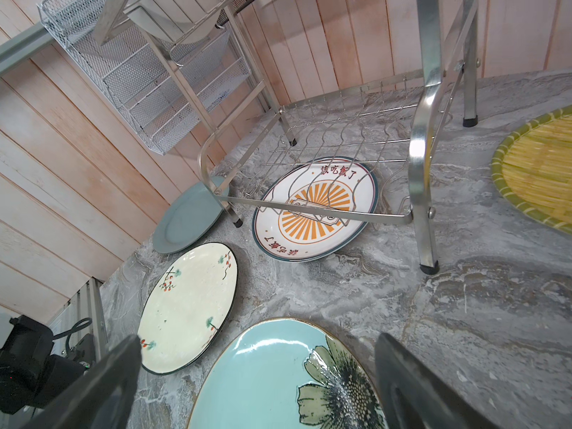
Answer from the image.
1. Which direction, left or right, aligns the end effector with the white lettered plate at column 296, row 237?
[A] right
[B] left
A
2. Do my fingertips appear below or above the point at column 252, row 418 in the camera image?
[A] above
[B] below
A
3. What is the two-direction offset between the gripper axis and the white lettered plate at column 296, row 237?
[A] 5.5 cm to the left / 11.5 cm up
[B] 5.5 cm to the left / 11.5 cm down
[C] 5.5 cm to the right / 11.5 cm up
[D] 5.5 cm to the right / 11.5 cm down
D
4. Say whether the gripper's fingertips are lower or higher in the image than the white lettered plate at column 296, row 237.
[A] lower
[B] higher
A
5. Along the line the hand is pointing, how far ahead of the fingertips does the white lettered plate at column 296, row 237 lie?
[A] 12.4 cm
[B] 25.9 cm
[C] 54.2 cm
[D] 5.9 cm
B
